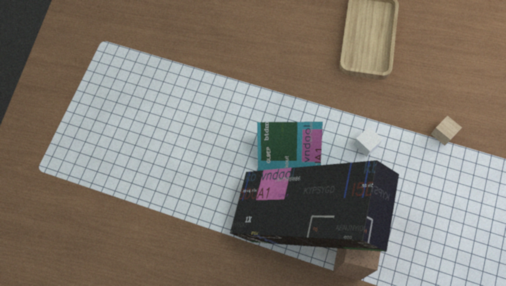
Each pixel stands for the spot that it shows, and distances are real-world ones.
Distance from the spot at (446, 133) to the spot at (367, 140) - 4.1 inches
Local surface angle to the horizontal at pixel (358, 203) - 46 deg
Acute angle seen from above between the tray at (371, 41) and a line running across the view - 80 deg
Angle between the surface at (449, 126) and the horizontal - 0 deg
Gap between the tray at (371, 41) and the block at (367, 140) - 3.4 inches
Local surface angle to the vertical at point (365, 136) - 90 deg
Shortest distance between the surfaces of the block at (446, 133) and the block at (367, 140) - 2.9 inches
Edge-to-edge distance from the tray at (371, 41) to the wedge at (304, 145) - 4.1 inches
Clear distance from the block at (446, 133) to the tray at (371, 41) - 3.9 inches
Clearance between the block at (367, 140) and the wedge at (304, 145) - 1.8 inches
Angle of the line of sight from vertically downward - 20 deg
